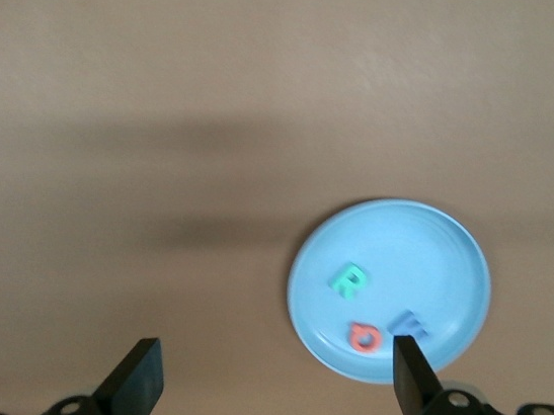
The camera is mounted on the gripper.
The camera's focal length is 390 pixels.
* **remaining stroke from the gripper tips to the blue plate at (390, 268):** 230 millimeters
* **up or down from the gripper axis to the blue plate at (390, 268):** Down
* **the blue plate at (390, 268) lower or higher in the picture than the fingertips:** Higher
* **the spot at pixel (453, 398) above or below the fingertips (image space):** Below
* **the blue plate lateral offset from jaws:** Right 100 millimeters
